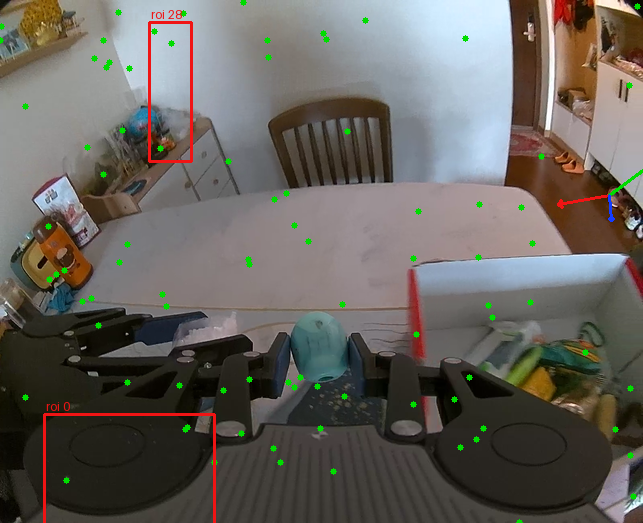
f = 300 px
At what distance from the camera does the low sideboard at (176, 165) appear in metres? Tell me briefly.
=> 0.936 m from the camera.
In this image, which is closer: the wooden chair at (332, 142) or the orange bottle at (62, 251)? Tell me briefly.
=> Should be the orange bottle.
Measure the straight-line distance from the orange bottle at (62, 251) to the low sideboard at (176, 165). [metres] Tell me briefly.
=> About 0.550 m apart.
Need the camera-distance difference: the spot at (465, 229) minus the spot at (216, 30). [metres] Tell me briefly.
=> Close to -0.407 m.
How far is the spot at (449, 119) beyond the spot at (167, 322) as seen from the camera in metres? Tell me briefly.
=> 0.842 m more distance.
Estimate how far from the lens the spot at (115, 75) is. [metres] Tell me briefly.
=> I'd estimate 0.895 m.
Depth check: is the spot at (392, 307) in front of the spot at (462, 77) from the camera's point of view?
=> yes
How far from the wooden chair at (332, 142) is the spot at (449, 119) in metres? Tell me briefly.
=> That's roughly 0.497 m.
